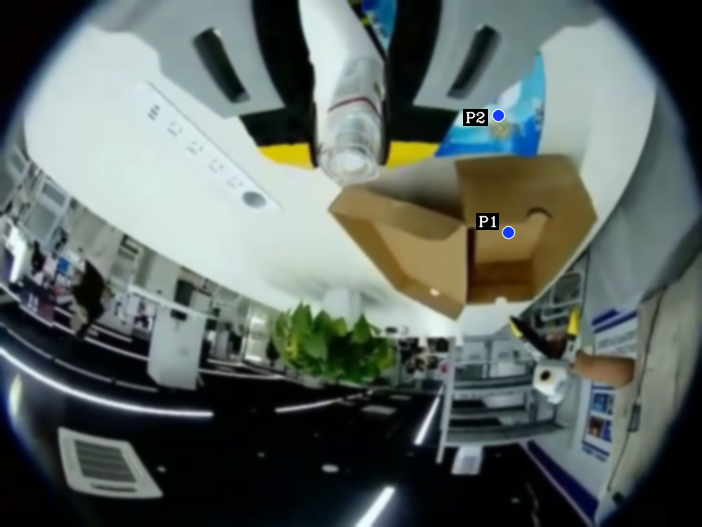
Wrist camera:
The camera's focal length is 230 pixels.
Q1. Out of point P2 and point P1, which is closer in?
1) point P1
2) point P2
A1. 2) point P2

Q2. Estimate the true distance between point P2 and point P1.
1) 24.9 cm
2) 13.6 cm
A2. 1) 24.9 cm

